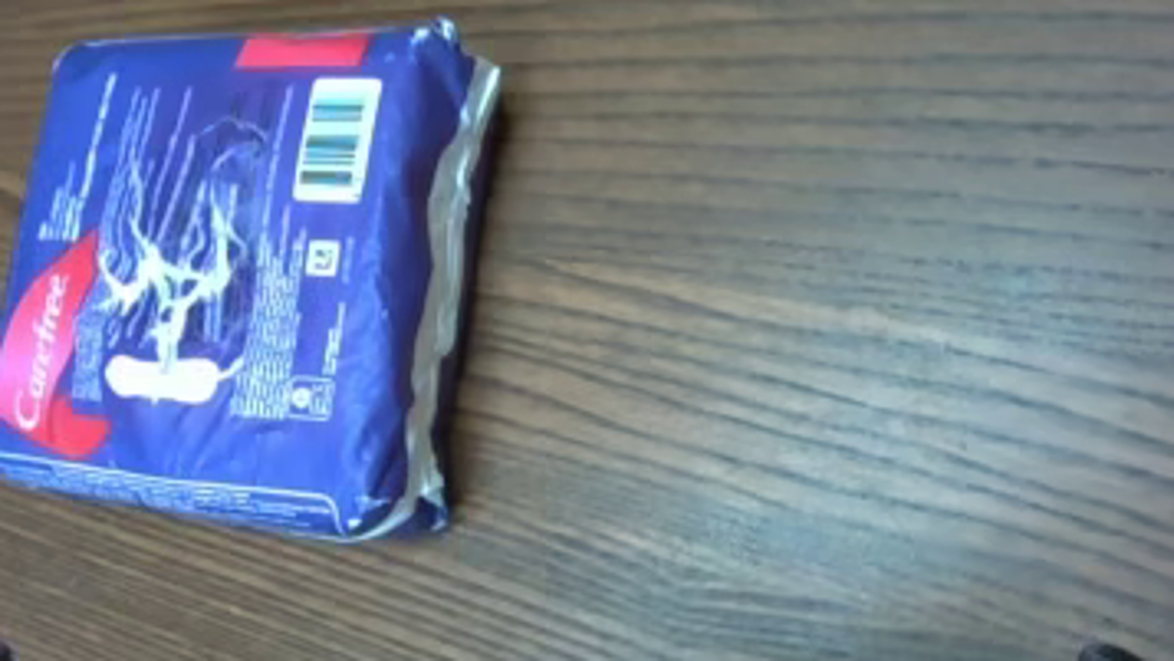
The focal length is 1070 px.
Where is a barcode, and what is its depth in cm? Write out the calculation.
Pixel: (343, 97)
Opposite edges: (324, 201), (347, 82)
Size in the image = √((347 − 324)² + (201 − 82)²) = 121 px
Actual size ≈ 3.1 cm
Distance = focal length × actual size ÷ size in the image = 1070 × 3.1 ÷ 121 = 27.4 cm
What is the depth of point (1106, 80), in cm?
26.6
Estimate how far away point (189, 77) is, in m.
0.286
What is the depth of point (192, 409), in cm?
26.1
